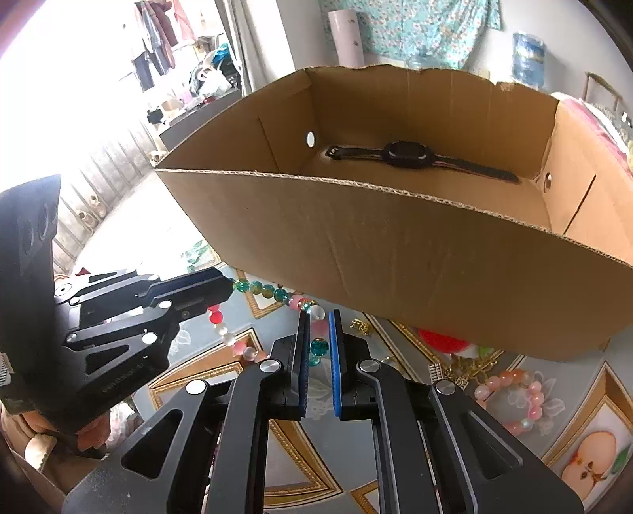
Input: Any idea how far the black wristwatch located at (x=412, y=156) is from pixel (x=314, y=262)?
Output: 20.2 cm
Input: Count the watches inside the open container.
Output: One
Input: What's the depth to pixel (x=314, y=262)?
Output: 13.4 cm
Input: As seen in the photo, which lies farther from the camera: pixel (x=330, y=238) or pixel (x=340, y=178)?
Output: pixel (x=340, y=178)
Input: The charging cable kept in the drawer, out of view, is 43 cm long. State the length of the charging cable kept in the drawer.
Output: 43 cm
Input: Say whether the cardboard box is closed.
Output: No, the cardboard box is open.
Input: depth check: the black wristwatch located at (x=412, y=156) beyond the box located at (x=396, y=253)?
Output: yes
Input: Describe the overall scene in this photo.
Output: An open cardboard box with a black watch inside sits on a patterned surface, with beaded jewellery lying in front of it. Black gripper jaws reach in from the bottom edge, and another black mechanical gripper is at the left. Behind are a bright opening with a railing and hanging clothes, and a floral cloth near a large clear bottle.
